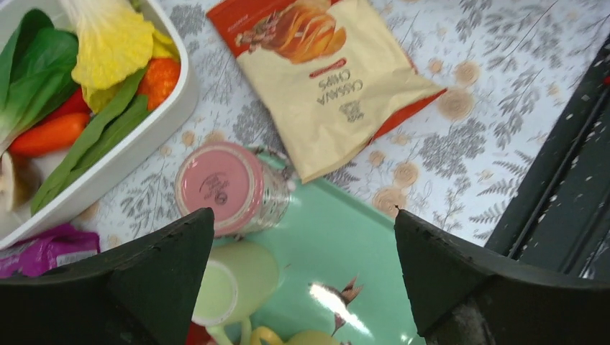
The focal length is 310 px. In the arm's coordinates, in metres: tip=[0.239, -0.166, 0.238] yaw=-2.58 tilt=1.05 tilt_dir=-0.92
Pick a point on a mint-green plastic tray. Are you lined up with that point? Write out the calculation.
Mint-green plastic tray: pixel (331, 241)
Where the gripper would land if lowered straight down: (333, 223)
Error right in the image ~ -0.003 m
Error up in the image ~ -0.020 m
Image right, in the arm's axes = (cos(yaw), sin(yaw)) = (cos(-2.58), sin(-2.58)) = (-0.846, -0.533)
Image up, in the arm's axes = (-sin(yaw), cos(yaw)) = (0.533, -0.846)
Move = error right * image right + error up * image up = -0.003 * (-0.846, -0.533) + (-0.020) * (0.533, -0.846) = (-0.008, 0.019) m
Target = tip + move = (0.239, -0.166) + (-0.008, 0.019) = (0.231, -0.147) m
Distance to move = sqrt((-0.008)**2 + 0.019**2) = 0.021 m
Lined up (within 0.02 m)? 0.021 >= 0.02, so no
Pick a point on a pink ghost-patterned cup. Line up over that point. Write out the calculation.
Pink ghost-patterned cup: pixel (227, 182)
Where the gripper would land if lowered straight down: (333, 223)
Error right in the image ~ -0.087 m
Error up in the image ~ 0.033 m
Image right, in the arm's axes = (cos(yaw), sin(yaw)) = (cos(-2.58), sin(-2.58)) = (-0.846, -0.533)
Image up, in the arm's axes = (-sin(yaw), cos(yaw)) = (0.533, -0.846)
Move = error right * image right + error up * image up = -0.087 * (-0.846, -0.533) + 0.033 * (0.533, -0.846) = (0.091, 0.018) m
Target = tip + move = (0.239, -0.166) + (0.091, 0.018) = (0.330, -0.148) m
Distance to move = sqrt(0.091**2 + 0.018**2) = 0.093 m
Lined up to begin with (within 0.02 m)? 0.093 >= 0.02, so no
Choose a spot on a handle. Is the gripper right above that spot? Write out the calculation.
Handle: pixel (259, 332)
Where the gripper would land if lowered straight down: (333, 223)
Error right in the image ~ -0.083 m
Error up in the image ~ -0.120 m
Image right, in the arm's axes = (cos(yaw), sin(yaw)) = (cos(-2.58), sin(-2.58)) = (-0.846, -0.533)
Image up, in the arm's axes = (-sin(yaw), cos(yaw)) = (0.533, -0.846)
Move = error right * image right + error up * image up = -0.083 * (-0.846, -0.533) + (-0.120) * (0.533, -0.846) = (0.006, 0.146) m
Target = tip + move = (0.239, -0.166) + (0.006, 0.146) = (0.245, -0.020) m
Distance to move = sqrt(0.006**2 + 0.146**2) = 0.146 m
Lined up (within 0.02 m)? 0.146 >= 0.02, so no
